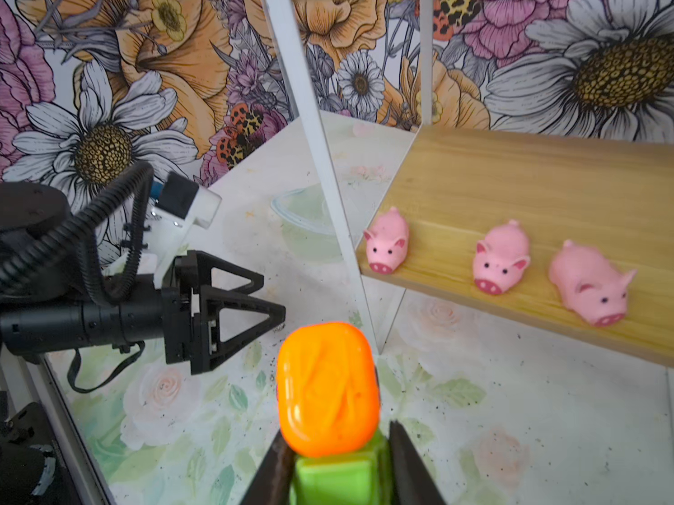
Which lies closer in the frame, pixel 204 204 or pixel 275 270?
pixel 204 204

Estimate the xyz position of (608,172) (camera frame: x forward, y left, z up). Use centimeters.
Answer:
(25.5, -22.8, 6.3)

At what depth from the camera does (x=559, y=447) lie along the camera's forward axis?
0.276 m

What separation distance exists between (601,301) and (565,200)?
106 mm

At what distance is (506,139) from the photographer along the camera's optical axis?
306mm

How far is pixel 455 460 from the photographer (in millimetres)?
286

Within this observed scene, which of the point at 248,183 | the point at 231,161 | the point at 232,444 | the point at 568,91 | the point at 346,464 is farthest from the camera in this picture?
the point at 231,161

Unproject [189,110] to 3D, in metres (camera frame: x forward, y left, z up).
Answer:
(0.636, 0.300, 0.270)

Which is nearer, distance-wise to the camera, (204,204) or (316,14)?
(204,204)

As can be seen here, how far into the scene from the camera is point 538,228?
0.768 feet

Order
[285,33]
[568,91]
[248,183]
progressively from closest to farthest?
[285,33] → [568,91] → [248,183]

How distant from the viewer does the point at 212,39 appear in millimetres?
622

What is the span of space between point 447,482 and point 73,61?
28.60 inches

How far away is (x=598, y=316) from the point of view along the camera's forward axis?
172mm

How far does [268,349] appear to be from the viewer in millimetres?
399

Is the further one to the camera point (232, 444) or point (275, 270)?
point (275, 270)

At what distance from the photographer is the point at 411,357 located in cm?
35.5

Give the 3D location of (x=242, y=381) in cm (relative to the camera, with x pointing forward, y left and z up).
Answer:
(37.9, 11.9, -15.3)

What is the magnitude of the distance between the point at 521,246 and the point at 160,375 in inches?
17.50

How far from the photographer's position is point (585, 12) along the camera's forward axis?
390 millimetres

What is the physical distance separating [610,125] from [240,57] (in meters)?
0.685

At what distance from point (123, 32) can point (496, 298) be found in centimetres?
66.2
